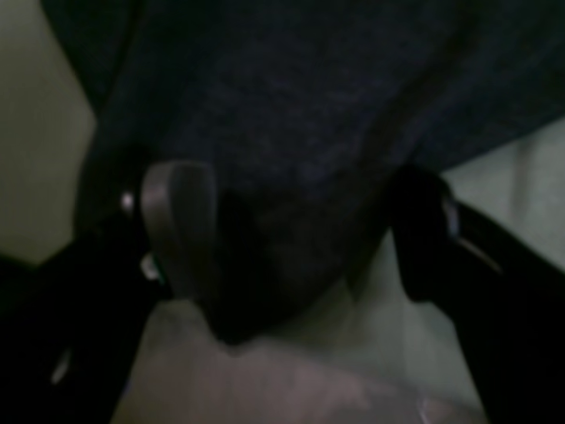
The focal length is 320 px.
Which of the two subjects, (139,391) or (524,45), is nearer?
(524,45)

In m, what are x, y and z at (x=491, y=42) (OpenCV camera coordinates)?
(0.074, -0.060, 0.109)

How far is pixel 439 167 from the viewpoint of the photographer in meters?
0.12

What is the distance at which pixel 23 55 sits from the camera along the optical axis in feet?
0.47

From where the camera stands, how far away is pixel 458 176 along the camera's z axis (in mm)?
118

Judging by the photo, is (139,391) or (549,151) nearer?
(549,151)

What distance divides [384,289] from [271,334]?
0.05 metres

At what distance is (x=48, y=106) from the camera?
145 mm

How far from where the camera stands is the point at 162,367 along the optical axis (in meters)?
0.15

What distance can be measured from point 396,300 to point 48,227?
6.26 inches

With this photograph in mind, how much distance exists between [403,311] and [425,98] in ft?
0.27

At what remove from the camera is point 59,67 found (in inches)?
5.55

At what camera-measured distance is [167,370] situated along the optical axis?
0.15 meters

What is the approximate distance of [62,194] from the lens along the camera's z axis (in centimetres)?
15.1

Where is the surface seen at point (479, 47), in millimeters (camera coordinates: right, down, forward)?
(70, -58, 110)

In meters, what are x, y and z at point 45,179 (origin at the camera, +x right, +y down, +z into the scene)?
(-0.106, -0.014, 0.151)

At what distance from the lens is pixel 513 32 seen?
107mm

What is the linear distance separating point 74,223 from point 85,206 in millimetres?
12

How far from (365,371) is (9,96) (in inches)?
7.69
